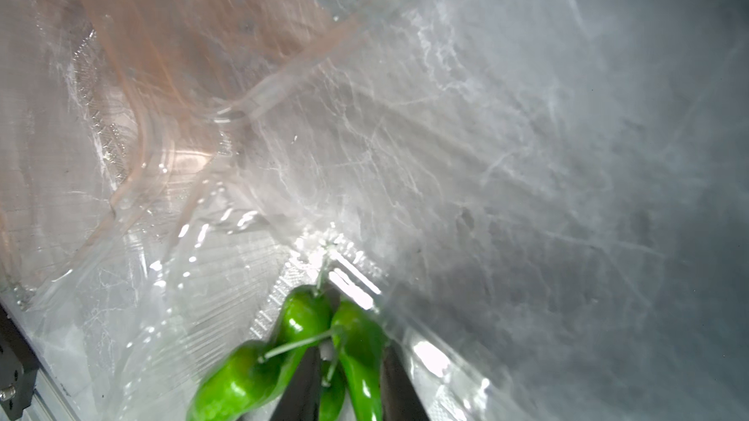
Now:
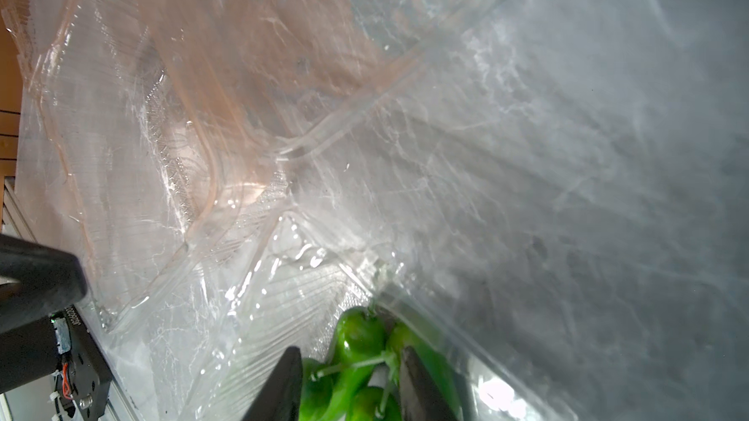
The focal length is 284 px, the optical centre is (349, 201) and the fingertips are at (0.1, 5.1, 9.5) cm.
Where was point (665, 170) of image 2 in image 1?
[570, 148]
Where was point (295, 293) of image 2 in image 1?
[231, 263]
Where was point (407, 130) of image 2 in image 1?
[353, 104]
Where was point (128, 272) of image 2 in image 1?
[53, 246]
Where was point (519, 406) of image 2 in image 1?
[445, 364]
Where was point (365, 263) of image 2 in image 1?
[305, 233]
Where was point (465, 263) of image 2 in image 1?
[403, 233]
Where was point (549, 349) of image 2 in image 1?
[471, 308]
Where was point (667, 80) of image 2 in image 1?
[577, 67]
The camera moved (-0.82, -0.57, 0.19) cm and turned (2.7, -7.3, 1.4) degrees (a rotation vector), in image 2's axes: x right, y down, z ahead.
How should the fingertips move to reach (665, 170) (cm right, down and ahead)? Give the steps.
In image 1: (570, 148)
Lens distortion: small
Corrected for the turn = (570, 148) rotated by (-2.7, 7.3, -1.4) degrees = (631, 150)
Parallax in x = 631 - 665 = -34 px
Pixels from centre = 631 - 349 = 282 px
Depth = (focal length × move right - pixels from centre × move ahead) / parallax = (284 × (-0.82) - 282 × 0.19) / (-34) = (-232.88 - 53.58) / (-34) = -286.46 / (-34) = 8.4 cm
Right of the camera = (x - centre x) × depth / focal length = (665 - 349) × 8.4 / 284 = 9.3 cm
Down from the camera = (y - centre y) × depth / focal length = (170 - 201) × 8.4 / 284 = -0.9 cm
Offset = (right, down, depth) - fingertips = (9.3, -0.9, 8.4) - (0.1, 5.1, 9.5) = (9.2, -6.0, -1.1) cm
Is that point where the fingertips would close? no
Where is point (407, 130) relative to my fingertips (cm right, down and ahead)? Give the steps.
In image 1: (353, 104)
Lens distortion: small
Corrected for the turn = (353, 104) rotated by (-2.7, 7.3, -1.4) degrees = (387, 117)
Parallax in x = 387 - 407 = -20 px
Pixels from centre = 387 - 349 = 38 px
Depth = (focal length × move right - pixels from centre × move ahead) / parallax = (284 × (-0.82) - 38 × 0.19) / (-20) = (-232.88 - 7.22) / (-20) = -240.1 / (-20) = 12.0 cm
Right of the camera ≈ 2.4 cm
Down from the camera ≈ -2.8 cm
Offset = (right, down, depth) - fingertips = (2.4, -2.8, 12.0) - (0.1, 5.1, 9.5) = (2.3, -7.9, 2.5) cm
Is that point where the fingertips would close? no
